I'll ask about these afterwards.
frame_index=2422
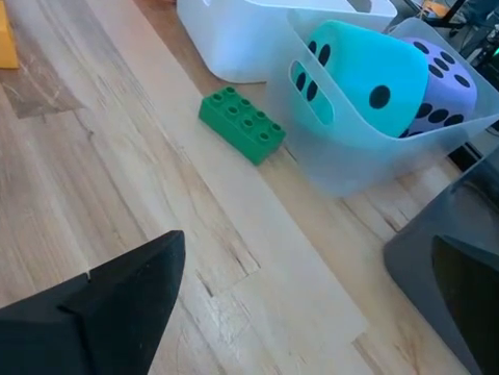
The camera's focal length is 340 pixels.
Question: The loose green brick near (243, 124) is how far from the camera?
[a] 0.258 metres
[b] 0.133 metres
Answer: [a]

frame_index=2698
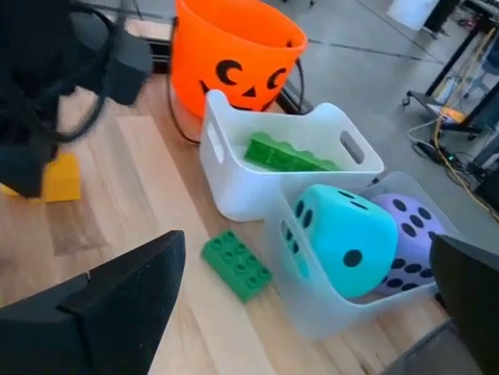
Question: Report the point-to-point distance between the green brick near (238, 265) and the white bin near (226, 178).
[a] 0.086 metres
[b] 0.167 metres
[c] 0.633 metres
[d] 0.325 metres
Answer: [a]

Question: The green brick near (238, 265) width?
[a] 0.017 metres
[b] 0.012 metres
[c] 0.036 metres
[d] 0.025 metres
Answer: [c]

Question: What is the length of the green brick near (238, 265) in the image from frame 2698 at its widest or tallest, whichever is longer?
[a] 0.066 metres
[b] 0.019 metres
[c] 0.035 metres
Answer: [a]

